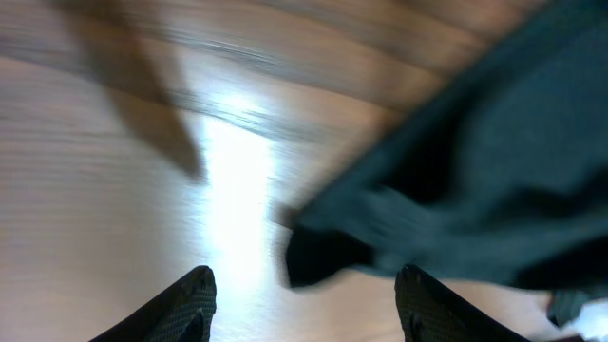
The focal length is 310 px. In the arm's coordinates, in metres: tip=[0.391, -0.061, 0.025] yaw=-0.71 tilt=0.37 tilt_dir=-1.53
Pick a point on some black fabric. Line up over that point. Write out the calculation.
Black fabric: pixel (471, 199)
Where the gripper would land: (281, 200)
Gap right in the image ≈ 0.091 m
Gap up in the image ≈ -0.019 m
Image right, in the arm's axes = (cos(yaw), sin(yaw)) = (cos(-0.71), sin(-0.71)) = (0.758, -0.652)
Image up, in the arm's axes = (-sin(yaw), cos(yaw)) = (0.652, 0.758)
Move = gap right × image right + gap up × image up = 0.091 × (0.758, -0.652) + (-0.019) × (0.652, 0.758) = (0.057, -0.074) m
Goal = tip + move = (0.391, -0.061) + (0.057, -0.074) = (0.448, -0.135) m
Length of the move = √(0.057² + (-0.074)²) = 0.093 m
Lined up to begin with (within 0.02 m)? 0.093 ≥ 0.02, so no
